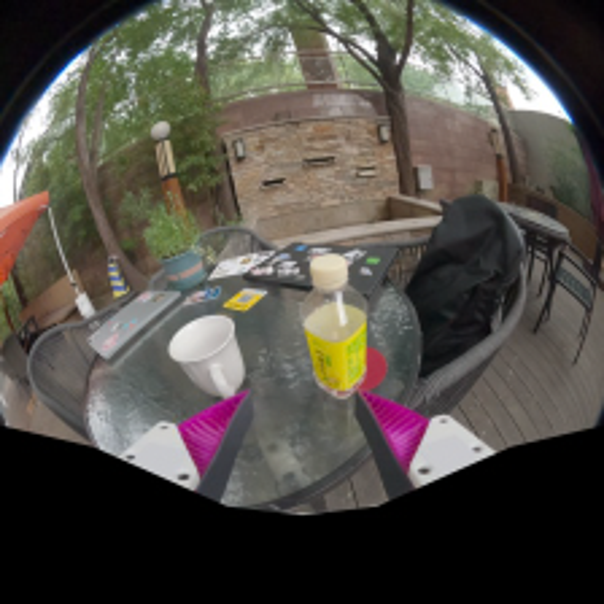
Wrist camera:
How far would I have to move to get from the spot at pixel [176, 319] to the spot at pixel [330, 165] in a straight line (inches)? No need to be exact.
129 inches.
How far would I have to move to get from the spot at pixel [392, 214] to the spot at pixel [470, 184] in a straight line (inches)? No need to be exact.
70 inches.
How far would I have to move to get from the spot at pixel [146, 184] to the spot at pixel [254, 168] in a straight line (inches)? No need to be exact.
61 inches.
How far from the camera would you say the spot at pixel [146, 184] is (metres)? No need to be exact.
2.27 metres.
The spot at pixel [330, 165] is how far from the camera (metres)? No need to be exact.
2.98 metres.
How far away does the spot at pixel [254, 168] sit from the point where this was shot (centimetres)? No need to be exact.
290 centimetres.
